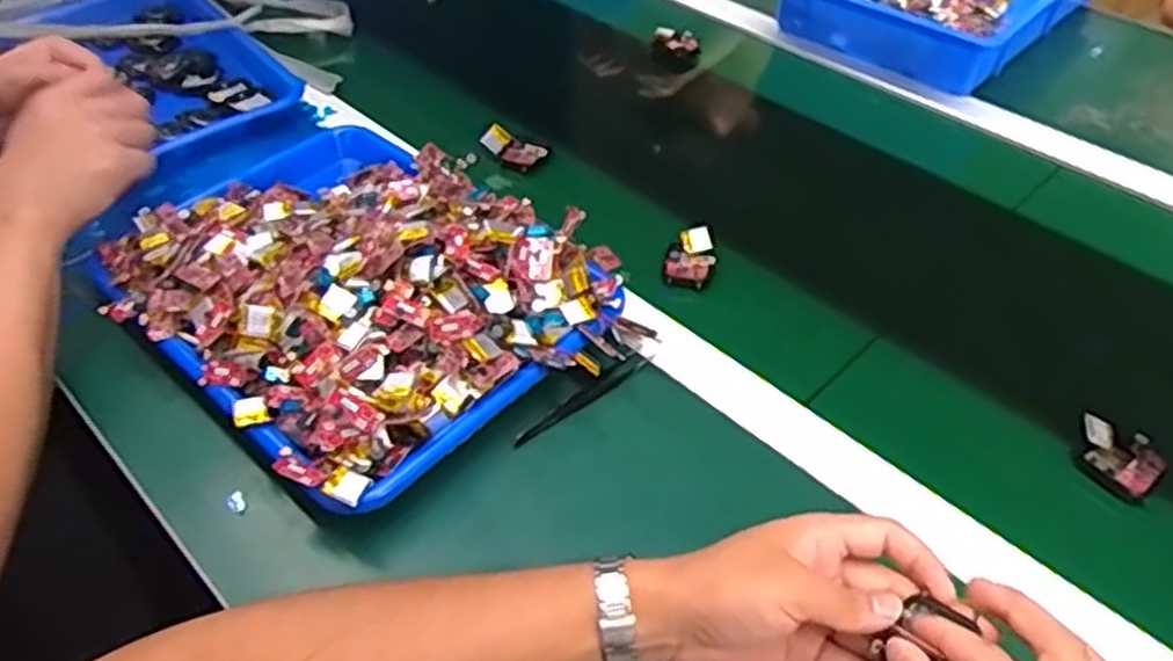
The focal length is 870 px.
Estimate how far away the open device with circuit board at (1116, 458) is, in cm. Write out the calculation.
Opposite edges: (1081, 431), (1167, 471)
Actual span across the line of sight: about 5.8 cm
Span in pixels = sqrt((1167 - 1081)^2 + (471 - 431)^2) = 95 px
Depth = focal length * actual span / span in pixels = 870 * 5.8 / 95 = 53.1 cm
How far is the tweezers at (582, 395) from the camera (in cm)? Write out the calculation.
Opposite edges: (514, 447), (641, 355)
Actual span across the line of sight: about 10.4 cm
Span in pixels = sqrt((641 - 514)^2 + (447 - 355)^2) = 157 px
Depth = focal length * actual span / span in pixels = 870 * 10.4 / 157 = 57.6 cm
